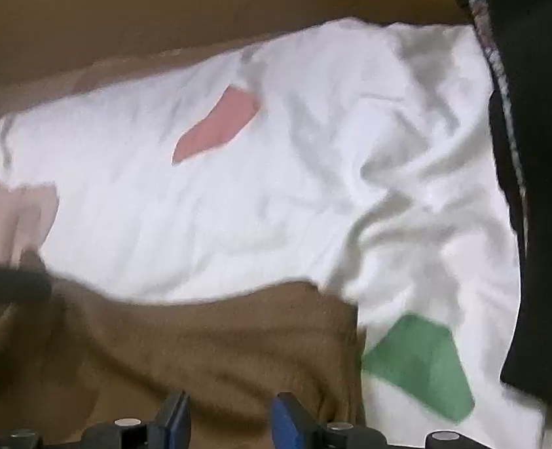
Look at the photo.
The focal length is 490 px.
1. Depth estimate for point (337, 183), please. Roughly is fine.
Close to 28 cm.
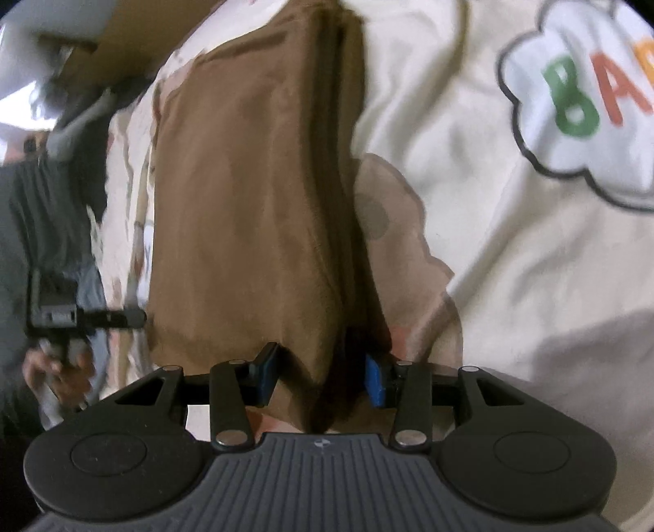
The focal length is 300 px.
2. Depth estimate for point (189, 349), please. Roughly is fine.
Close to 21 cm.
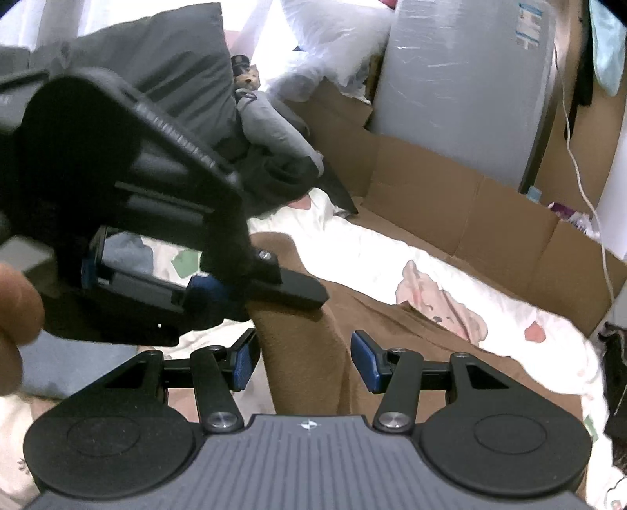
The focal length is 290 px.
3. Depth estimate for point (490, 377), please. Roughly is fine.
Close to 7 cm.
